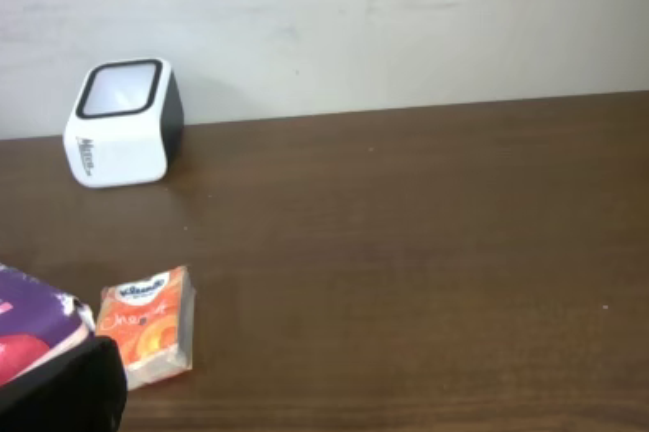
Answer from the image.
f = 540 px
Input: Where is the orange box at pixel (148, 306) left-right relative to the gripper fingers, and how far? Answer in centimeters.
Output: left 14.7
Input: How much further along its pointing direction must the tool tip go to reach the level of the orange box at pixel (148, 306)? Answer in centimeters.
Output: 18.9
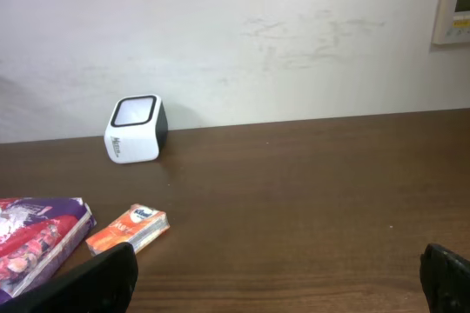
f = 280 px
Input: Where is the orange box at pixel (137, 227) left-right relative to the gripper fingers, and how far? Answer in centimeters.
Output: left 16.1
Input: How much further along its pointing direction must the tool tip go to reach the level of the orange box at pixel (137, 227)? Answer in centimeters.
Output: 18.8
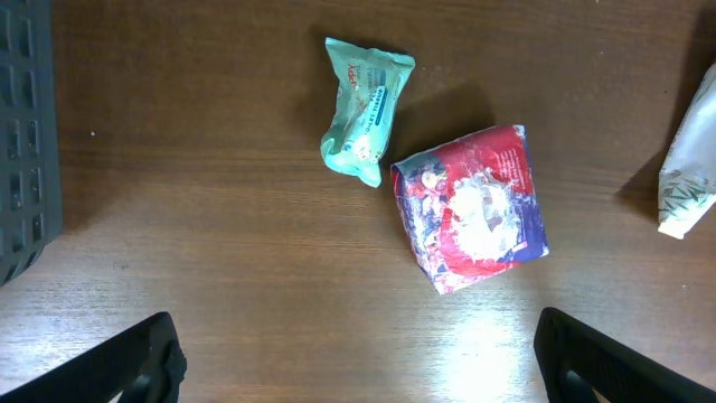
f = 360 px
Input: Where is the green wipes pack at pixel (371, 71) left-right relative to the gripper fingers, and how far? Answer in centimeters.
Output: right 1.1
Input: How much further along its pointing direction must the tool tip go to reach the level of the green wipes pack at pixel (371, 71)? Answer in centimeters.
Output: 26.0
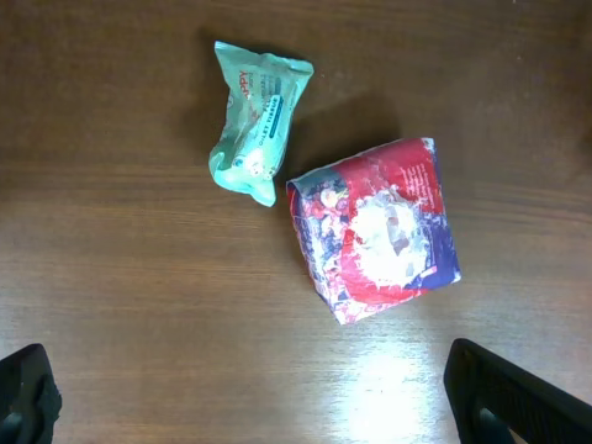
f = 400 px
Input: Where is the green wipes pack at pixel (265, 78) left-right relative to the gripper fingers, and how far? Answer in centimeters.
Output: right 1.1
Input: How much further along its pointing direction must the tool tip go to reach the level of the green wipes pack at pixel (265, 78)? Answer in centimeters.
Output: 26.0
